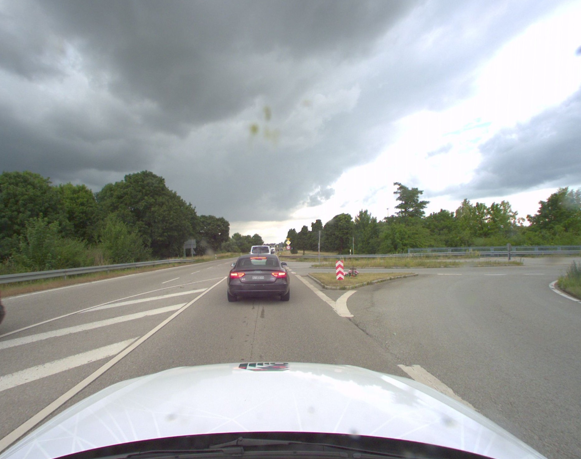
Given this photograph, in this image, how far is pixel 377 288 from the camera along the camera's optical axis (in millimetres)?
11636

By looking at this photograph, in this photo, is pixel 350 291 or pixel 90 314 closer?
pixel 90 314

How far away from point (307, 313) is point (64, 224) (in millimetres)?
32434

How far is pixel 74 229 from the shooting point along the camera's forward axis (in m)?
36.9

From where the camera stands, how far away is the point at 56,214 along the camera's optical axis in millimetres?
29414

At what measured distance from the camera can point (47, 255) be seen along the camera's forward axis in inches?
575

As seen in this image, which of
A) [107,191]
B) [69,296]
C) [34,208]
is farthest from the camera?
[107,191]

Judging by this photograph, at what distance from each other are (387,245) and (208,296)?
31726mm

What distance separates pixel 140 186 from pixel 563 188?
61.6m

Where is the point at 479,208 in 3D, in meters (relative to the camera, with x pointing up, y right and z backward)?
(3.17, 29.38, -51.75)

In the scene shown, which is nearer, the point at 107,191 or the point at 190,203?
the point at 107,191

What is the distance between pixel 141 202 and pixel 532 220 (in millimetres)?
54512

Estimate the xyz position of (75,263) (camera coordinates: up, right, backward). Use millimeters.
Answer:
(-1997, -12841, -16774)

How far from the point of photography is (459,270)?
21528 mm

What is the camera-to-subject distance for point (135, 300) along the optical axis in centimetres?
888

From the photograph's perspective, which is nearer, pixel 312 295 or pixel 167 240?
pixel 312 295

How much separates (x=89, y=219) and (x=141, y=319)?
3960 centimetres

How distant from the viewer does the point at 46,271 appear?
12.3 m

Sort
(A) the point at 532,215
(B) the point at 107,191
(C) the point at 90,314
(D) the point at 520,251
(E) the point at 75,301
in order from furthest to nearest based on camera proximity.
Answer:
(A) the point at 532,215 > (B) the point at 107,191 > (D) the point at 520,251 > (E) the point at 75,301 > (C) the point at 90,314

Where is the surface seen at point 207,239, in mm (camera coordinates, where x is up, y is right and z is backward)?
(-2354, -19476, -68358)

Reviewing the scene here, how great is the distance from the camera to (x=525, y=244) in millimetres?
36484

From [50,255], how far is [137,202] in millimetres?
22587

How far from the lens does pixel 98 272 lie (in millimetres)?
16666
